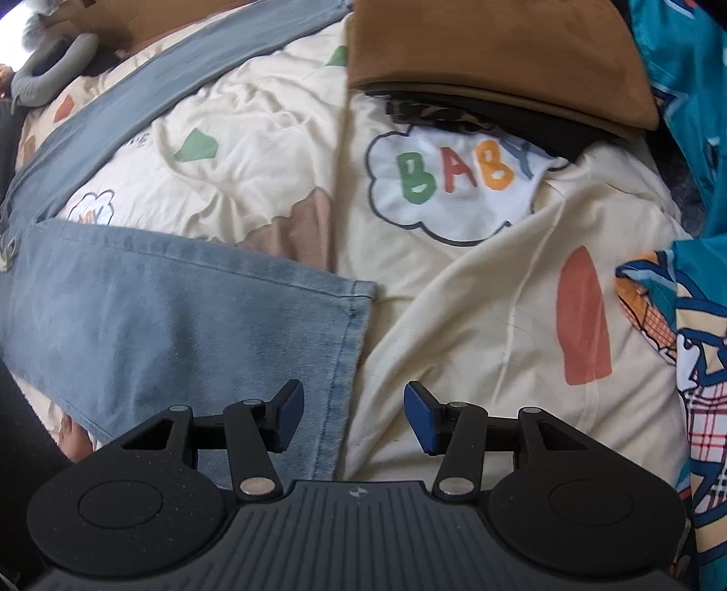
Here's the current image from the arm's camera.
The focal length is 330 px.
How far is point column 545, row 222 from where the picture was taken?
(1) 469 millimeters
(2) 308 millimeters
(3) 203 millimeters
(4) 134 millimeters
(3) 203 millimeters
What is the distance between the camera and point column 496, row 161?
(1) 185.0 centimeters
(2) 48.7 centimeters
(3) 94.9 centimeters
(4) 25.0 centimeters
(4) 25.0 centimeters
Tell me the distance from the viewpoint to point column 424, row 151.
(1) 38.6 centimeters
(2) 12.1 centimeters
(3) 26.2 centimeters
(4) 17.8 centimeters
(3) 26.2 centimeters
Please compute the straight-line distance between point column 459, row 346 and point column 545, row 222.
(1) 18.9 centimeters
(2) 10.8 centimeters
(2) 10.8 centimeters
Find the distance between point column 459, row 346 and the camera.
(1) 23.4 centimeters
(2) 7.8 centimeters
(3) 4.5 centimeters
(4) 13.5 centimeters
(1) 23.4 centimeters
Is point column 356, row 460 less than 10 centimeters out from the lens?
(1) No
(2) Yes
(1) No
